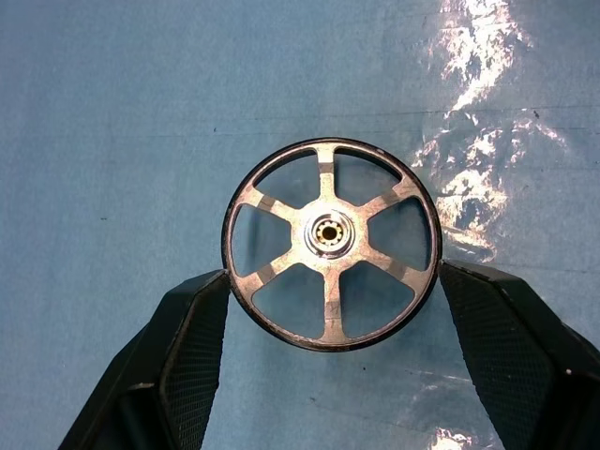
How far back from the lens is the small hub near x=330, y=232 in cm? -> 13.1 cm
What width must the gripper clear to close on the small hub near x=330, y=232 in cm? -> 1.7 cm
